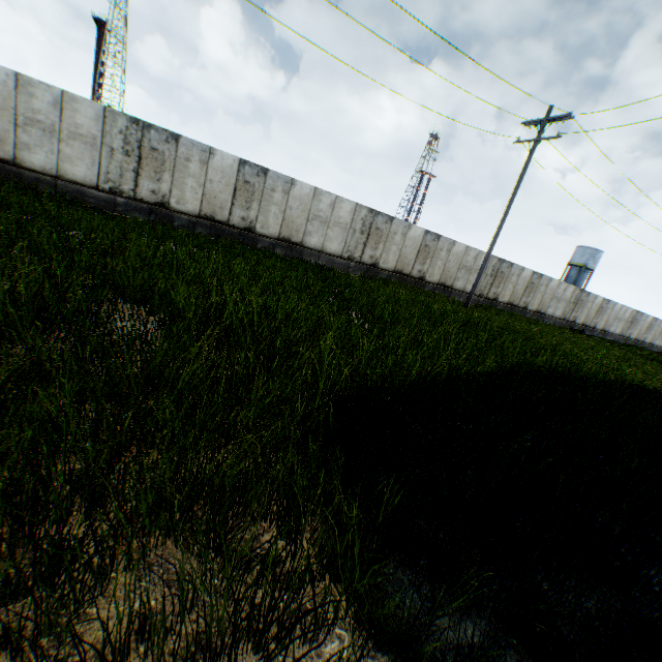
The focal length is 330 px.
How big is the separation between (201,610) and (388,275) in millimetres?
19143

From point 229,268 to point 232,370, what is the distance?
17.6 ft

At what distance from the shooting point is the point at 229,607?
1641 mm

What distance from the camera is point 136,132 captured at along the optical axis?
12664mm

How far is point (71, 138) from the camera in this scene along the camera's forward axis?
12.0 metres

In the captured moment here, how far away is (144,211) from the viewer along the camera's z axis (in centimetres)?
1366

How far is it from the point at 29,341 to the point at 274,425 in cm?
209

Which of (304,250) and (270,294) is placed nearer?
(270,294)

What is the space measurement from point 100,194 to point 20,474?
1481 centimetres

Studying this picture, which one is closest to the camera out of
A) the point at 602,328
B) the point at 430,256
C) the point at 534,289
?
the point at 430,256

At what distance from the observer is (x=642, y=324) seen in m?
35.1

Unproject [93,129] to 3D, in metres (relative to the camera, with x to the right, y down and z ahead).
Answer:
(-8.71, -7.38, 12.15)

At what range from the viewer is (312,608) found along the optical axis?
139cm

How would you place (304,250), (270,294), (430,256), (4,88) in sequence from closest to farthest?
(270,294)
(4,88)
(304,250)
(430,256)

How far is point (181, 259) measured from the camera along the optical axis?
691cm

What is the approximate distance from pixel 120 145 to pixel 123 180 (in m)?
1.23

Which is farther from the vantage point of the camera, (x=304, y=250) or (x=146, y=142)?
(x=304, y=250)

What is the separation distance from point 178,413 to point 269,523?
1013 millimetres

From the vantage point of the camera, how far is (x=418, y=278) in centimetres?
2075

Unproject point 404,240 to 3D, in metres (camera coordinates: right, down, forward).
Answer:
(4.32, -5.28, 19.31)

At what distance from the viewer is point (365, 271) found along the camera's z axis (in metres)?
19.0

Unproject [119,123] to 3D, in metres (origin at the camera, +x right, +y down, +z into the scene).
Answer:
(-7.90, -7.75, 12.37)

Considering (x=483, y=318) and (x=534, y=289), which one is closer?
(x=483, y=318)
